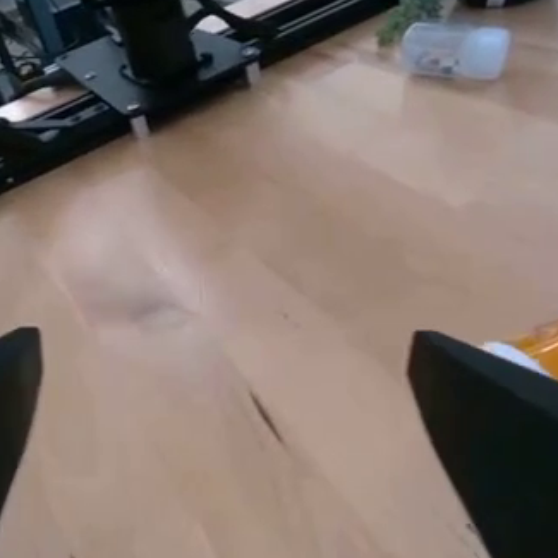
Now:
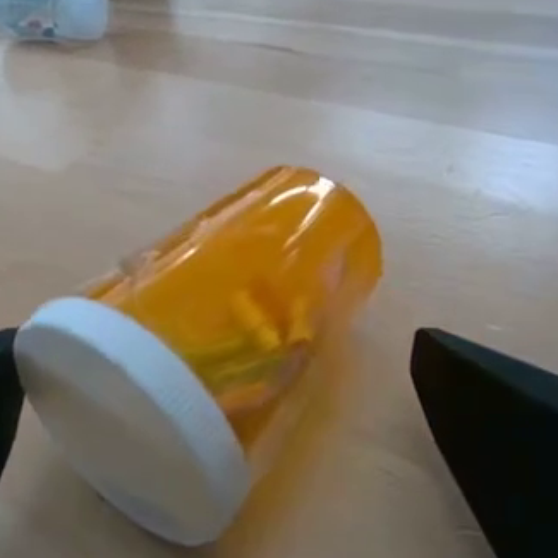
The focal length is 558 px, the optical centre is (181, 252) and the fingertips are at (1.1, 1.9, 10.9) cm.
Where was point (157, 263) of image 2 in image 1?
[557, 337]
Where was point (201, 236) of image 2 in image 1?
out of view
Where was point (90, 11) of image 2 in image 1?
[492, 56]
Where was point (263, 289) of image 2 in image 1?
out of view
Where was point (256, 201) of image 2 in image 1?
out of view
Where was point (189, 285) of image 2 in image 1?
out of view
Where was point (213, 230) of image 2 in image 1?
out of view
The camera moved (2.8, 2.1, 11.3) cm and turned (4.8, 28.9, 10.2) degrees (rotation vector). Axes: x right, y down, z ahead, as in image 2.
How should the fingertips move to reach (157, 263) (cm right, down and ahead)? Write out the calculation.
In image 1: (557, 337)
Lens distortion: too large to triangulate
Depth ~ 9.6 cm
Right of the camera = (x - centre x) * depth / focal length = (157 - 181) * 9.6 / 558 = -0.4 cm
Down from the camera = (y - centre y) * depth / focal length = (263 - 252) * 9.6 / 558 = 0.2 cm
Offset = (right, down, depth) - fingertips = (-0.4, 0.2, 9.6) - (1.1, 1.9, 10.9) = (-1.5, -1.7, -1.3) cm
If I closed now, would that point be between the fingertips? no
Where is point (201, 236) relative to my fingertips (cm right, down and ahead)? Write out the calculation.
In image 1: out of view, so can't triangulate
Depth ~ 10.1 cm
Right of the camera = (x - centre x) * depth / focal length = (201 - 181) * 10.1 / 558 = 0.4 cm
Down from the camera = (y - centre y) * depth / focal length = (236 - 252) * 10.1 / 558 = -0.3 cm
Offset = (right, down, depth) - fingertips = (0.4, -0.3, 10.1) - (1.1, 1.9, 10.9) = (-0.7, -2.2, -0.8) cm
If I closed now, would that point be between the fingertips? no
